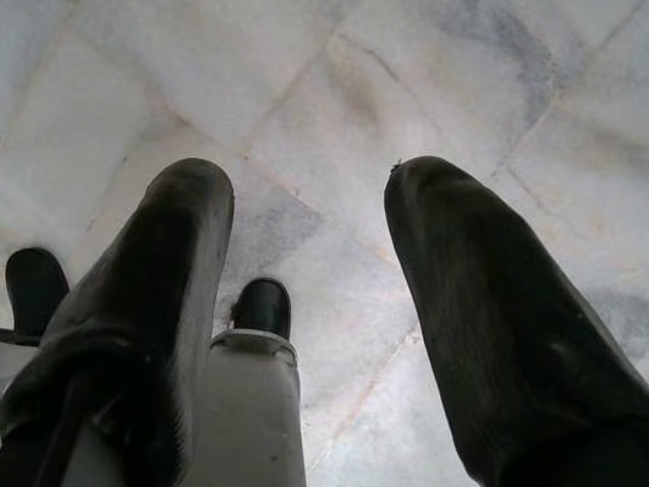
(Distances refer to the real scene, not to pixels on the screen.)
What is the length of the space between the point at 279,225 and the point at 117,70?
0.284 meters

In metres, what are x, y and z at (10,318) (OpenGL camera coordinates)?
(-0.409, -0.098, -0.616)

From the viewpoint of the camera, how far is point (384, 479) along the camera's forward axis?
2.160 feet

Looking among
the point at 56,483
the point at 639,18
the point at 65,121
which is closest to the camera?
the point at 56,483

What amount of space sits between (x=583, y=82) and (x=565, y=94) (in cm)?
2.9

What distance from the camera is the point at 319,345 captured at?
64.4 cm

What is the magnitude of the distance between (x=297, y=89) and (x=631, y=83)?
44.2 centimetres

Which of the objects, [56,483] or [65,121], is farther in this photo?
[65,121]

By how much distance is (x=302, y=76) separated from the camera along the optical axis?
24.58 inches

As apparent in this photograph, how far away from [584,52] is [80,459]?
75.2cm

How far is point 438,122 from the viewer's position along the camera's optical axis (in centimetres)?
64.2

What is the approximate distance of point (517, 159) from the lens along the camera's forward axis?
65.5 centimetres

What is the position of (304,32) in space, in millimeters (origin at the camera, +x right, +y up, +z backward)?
(-26, 270, -621)

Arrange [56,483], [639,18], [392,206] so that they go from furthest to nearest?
[639,18], [392,206], [56,483]

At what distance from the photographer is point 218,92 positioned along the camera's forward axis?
0.617 m

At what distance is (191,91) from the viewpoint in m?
0.615

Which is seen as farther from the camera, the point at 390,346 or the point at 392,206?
the point at 390,346

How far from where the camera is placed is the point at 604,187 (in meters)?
0.669

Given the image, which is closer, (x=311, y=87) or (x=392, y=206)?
(x=392, y=206)

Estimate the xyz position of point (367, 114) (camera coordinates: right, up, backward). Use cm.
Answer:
(5.4, 16.7, -63.4)

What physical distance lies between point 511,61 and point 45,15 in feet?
1.962

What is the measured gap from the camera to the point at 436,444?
0.660m

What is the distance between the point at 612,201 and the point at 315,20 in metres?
0.460
